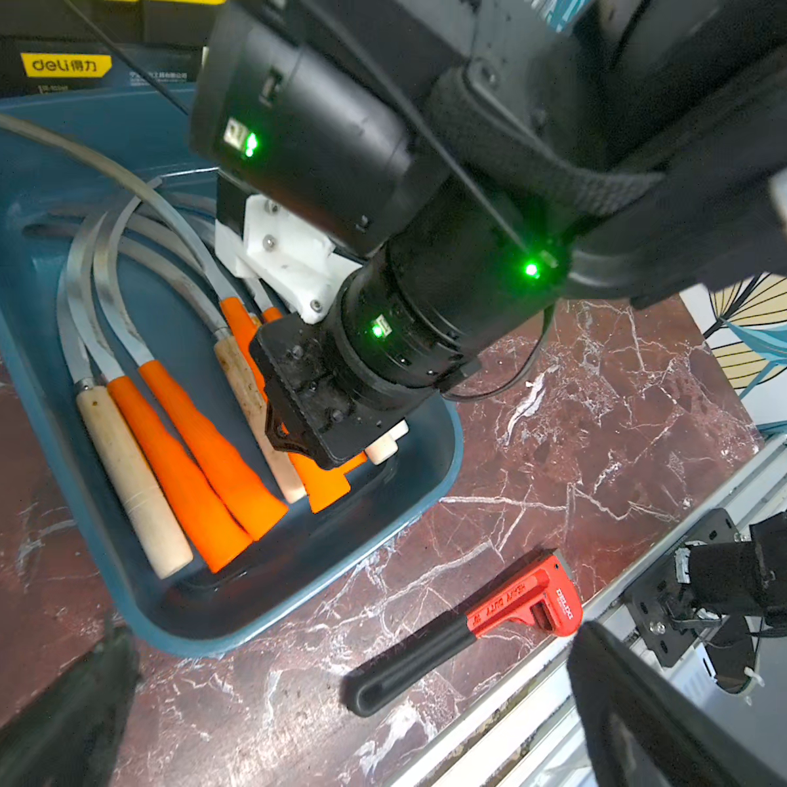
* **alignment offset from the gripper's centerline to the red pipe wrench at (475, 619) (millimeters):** 99 right / 225 down
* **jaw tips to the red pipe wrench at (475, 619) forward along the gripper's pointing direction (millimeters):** 177
